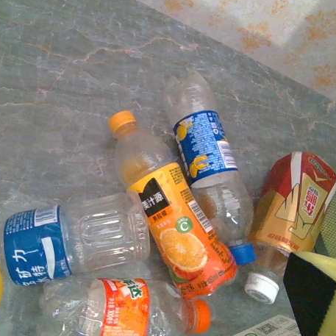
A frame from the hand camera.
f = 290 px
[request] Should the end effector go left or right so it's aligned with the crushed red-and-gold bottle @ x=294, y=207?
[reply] right
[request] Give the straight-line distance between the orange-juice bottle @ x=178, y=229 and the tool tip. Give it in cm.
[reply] 18.7 centimetres
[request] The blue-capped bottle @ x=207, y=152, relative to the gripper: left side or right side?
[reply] right
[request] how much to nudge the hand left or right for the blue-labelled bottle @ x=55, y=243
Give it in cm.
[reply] 7.0 centimetres left
